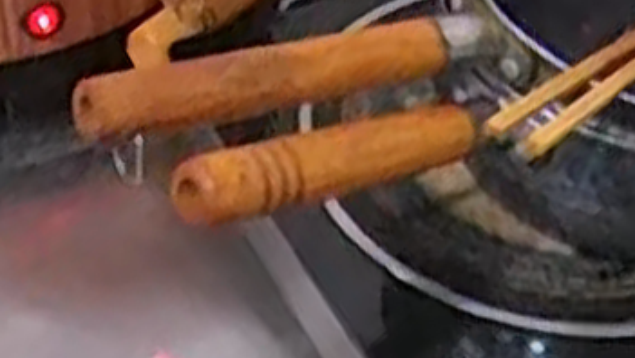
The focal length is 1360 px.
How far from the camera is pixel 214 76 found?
456 millimetres

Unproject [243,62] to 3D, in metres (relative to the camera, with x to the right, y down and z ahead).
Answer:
(-0.025, -0.040, 0.465)

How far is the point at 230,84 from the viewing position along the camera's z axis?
1.507ft

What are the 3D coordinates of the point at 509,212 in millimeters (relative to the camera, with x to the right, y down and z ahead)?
(84, 15, 608)

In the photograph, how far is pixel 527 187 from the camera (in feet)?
1.874

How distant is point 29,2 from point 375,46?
22.2 cm

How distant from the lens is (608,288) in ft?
1.938

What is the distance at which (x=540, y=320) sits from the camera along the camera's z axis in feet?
1.898

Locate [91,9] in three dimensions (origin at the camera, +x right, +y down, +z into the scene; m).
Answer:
(-0.113, -0.085, 0.671)

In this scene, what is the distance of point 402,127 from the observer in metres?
0.501

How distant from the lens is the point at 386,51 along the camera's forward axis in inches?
19.68

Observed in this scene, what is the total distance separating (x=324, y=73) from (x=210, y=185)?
0.068 m

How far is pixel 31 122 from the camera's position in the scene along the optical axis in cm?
70.2

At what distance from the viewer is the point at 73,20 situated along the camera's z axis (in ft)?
2.196

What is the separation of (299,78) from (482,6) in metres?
0.093
